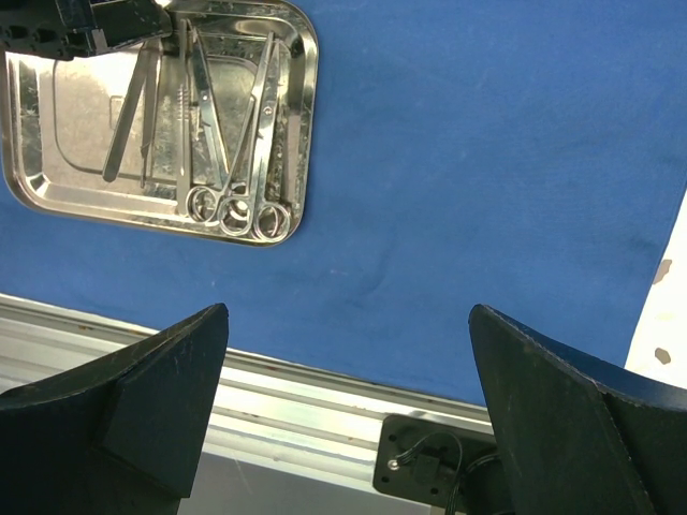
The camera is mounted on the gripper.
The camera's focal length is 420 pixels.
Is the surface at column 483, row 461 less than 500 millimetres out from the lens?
Yes.
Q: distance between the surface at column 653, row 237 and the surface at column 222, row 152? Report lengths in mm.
Estimated: 296 millimetres.
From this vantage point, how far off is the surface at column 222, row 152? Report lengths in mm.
It's about 305 millimetres away.
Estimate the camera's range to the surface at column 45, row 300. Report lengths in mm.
It's roughly 369 millimetres from the lens.
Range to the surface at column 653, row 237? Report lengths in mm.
Depth: 268 millimetres.
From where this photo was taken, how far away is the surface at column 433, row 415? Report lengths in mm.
The camera is 334 millimetres from the surface at column 433, row 415.
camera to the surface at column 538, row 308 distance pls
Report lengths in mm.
It's about 293 millimetres away.
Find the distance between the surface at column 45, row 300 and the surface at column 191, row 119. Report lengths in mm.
My estimate is 217 millimetres.
